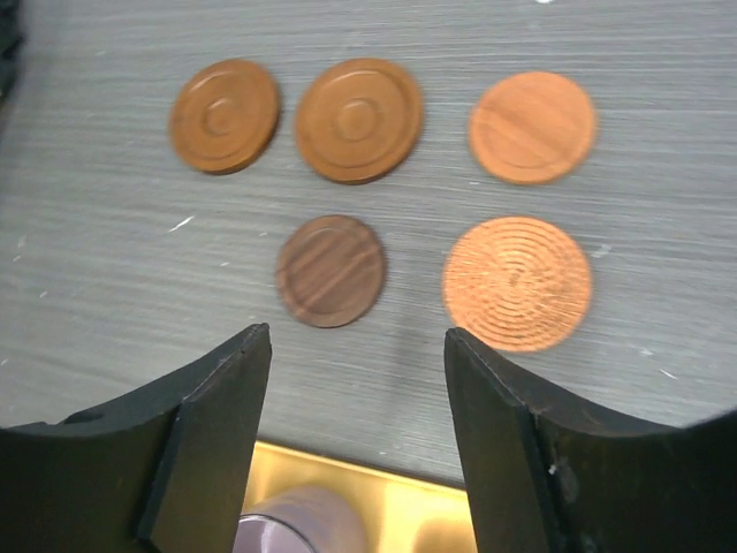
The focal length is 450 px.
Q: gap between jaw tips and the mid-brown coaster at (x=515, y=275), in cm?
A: I'd put it at 20.2 centimetres.
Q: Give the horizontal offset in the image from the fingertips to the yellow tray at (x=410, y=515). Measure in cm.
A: 3.5 centimetres to the right, more or less.
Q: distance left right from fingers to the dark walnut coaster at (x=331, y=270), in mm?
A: Something like 22 millimetres to the left.
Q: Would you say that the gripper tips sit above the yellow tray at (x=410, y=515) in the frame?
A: Yes.
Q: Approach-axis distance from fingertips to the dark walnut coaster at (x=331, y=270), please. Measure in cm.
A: 15.2 centimetres from the fingertips.
